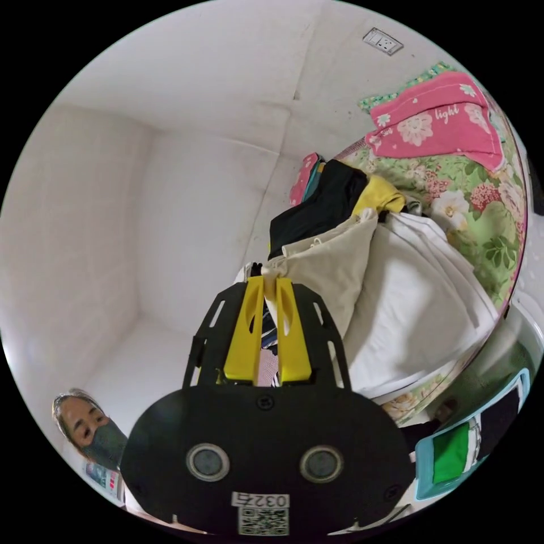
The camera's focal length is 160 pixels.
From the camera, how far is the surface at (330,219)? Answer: Depth: 1.0 ft.
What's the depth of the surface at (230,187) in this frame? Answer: Roughly 5.0 ft from the viewpoint.
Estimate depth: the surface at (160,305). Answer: Approximately 6.8 ft.
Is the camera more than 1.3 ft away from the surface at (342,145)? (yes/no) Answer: yes
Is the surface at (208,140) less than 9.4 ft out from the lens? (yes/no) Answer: yes
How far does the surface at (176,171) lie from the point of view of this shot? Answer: I'd say 4.5 ft.
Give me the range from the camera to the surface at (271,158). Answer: The surface at (271,158) sits about 4.6 ft away.
